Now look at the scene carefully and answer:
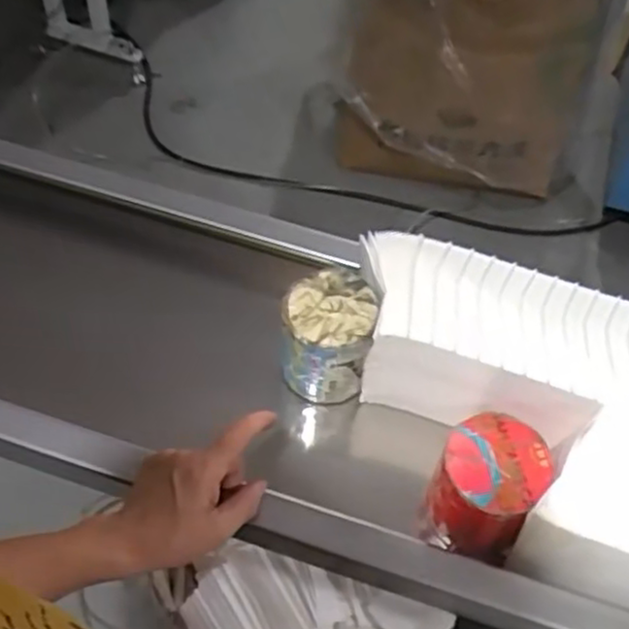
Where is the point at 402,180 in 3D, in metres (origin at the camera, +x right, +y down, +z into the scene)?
(0.252, -0.385, 2.095)

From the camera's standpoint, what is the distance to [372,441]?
700 mm

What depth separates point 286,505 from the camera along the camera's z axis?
0.561 m

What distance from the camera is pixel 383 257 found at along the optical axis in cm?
63.5

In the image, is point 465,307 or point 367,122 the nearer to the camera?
point 465,307

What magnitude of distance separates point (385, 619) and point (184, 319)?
0.432 meters

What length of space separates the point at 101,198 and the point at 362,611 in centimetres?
56.3

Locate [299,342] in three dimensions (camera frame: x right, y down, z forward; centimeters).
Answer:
(-1.3, 2.3, 60.9)

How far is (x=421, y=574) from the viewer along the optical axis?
0.537 metres

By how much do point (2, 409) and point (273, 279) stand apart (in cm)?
30.5

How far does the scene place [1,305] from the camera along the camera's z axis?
917mm

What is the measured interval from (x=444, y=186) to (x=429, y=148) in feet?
0.466

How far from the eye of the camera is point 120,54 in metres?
2.146

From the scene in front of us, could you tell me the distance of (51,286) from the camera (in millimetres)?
892

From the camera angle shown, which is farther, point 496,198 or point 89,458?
point 496,198

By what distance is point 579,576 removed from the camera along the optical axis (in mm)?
534

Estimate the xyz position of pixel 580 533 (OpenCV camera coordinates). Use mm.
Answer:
(184, 151, 495)

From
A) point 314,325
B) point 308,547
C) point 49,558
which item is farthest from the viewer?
point 314,325

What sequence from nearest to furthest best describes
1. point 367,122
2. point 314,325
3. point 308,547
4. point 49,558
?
point 49,558
point 308,547
point 314,325
point 367,122

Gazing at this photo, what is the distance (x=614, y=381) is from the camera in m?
0.576

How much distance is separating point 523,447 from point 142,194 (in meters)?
0.440

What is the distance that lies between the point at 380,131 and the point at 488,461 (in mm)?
1492

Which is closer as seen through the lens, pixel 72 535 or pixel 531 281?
pixel 72 535
